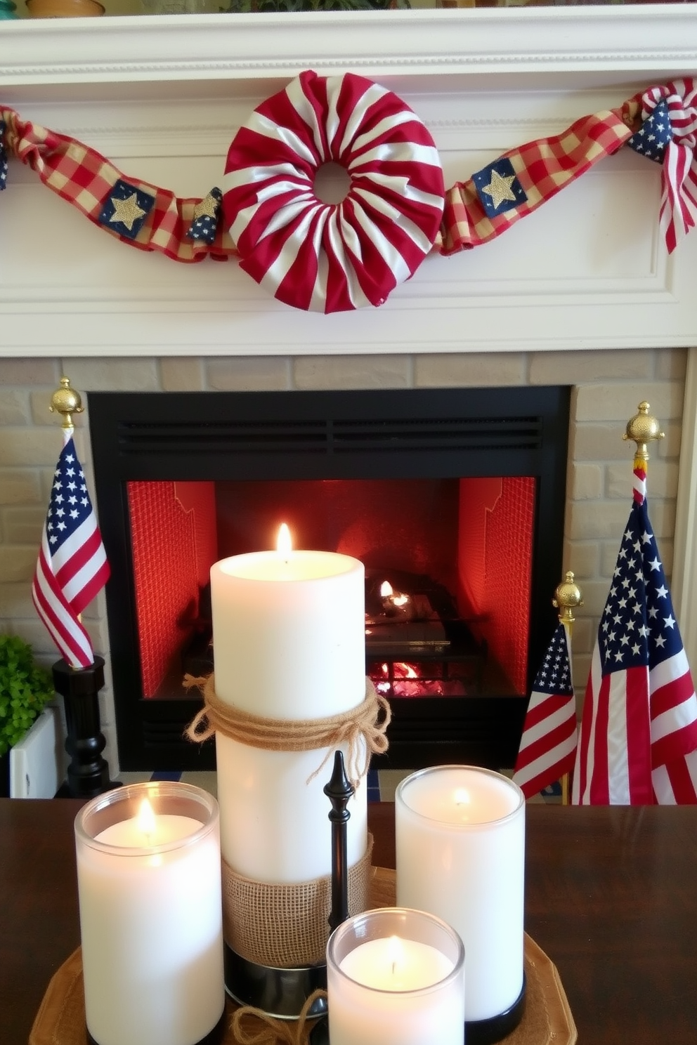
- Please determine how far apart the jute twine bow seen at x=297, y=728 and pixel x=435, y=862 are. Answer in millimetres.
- 132 millimeters
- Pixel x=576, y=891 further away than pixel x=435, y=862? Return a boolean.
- True
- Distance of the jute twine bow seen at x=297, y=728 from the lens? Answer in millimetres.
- 831 millimeters
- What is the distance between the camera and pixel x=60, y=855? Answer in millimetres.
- 1057 millimeters
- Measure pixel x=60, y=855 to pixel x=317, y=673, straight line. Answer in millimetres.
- 367 millimeters
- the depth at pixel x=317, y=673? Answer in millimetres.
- 837 millimeters
